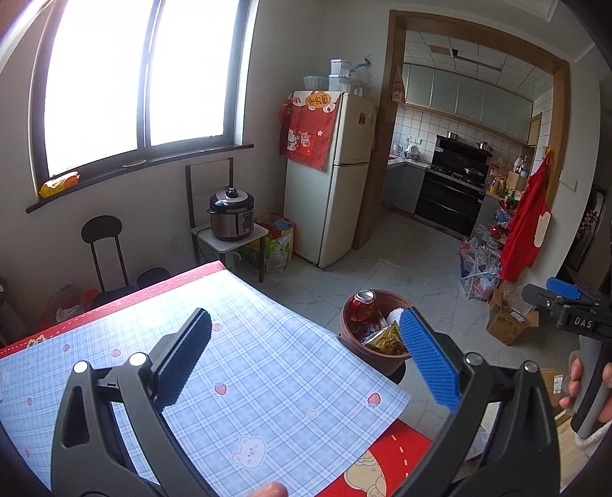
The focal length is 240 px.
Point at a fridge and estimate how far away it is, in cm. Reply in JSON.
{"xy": [321, 200], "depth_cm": 169.6}
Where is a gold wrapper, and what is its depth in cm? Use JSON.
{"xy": [385, 342], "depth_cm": 53.8}
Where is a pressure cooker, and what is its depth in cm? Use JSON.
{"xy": [232, 207], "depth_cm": 125.8}
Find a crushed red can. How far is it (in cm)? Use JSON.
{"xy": [362, 304], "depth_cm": 65.3}
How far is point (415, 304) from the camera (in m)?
1.68
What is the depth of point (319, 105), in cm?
140.4
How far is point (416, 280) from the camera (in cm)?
195.2
